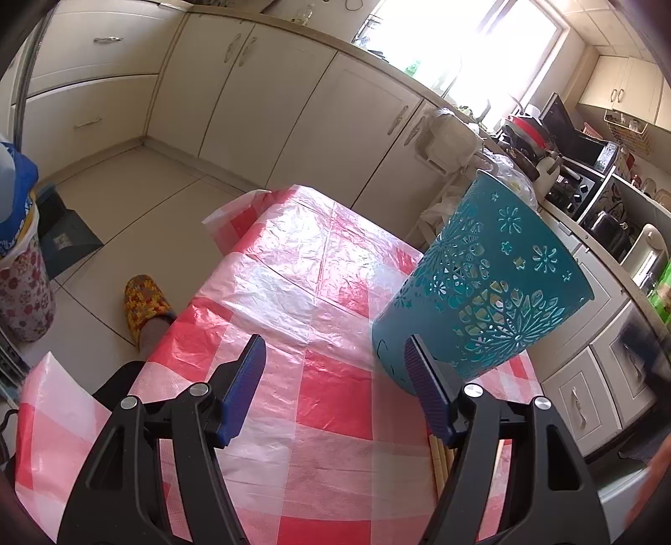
the camera and pixel (x=293, y=186) more than 84cm apart?
Answer: No
Less than 10cm between the lens and the red-and-white checked tablecloth near (x=294, y=268)?
Answer: No
Which is the more distant of pixel (x=282, y=491) and the teal perforated basket near (x=482, y=285)?
Answer: The teal perforated basket near (x=482, y=285)
Is pixel (x=295, y=137) less than 220cm from the camera?
Answer: Yes
Along the viewing direction, how far away is pixel (x=549, y=328)?
Answer: ~12.4cm
Which is further off, pixel (x=358, y=177) or pixel (x=433, y=157)?
Answer: Pixel (x=358, y=177)
Give me the range from the camera to pixel (x=261, y=292).
Answer: ~18.6cm
